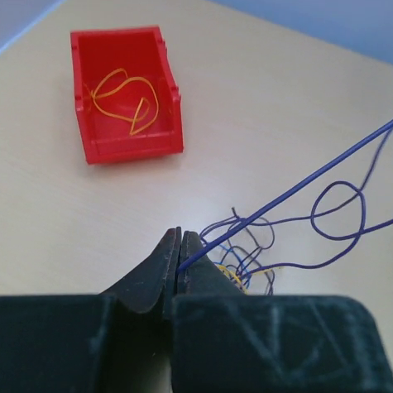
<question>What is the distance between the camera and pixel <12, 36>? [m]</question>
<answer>~0.522 m</answer>
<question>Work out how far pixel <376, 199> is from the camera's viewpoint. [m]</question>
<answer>~0.435 m</answer>
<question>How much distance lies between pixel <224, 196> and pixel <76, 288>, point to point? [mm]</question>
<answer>~204 mm</answer>
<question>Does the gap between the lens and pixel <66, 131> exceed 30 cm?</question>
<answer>Yes</answer>
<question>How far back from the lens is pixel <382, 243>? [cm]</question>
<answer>~40.4 cm</answer>
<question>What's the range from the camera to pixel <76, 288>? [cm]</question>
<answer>~34.4 cm</answer>
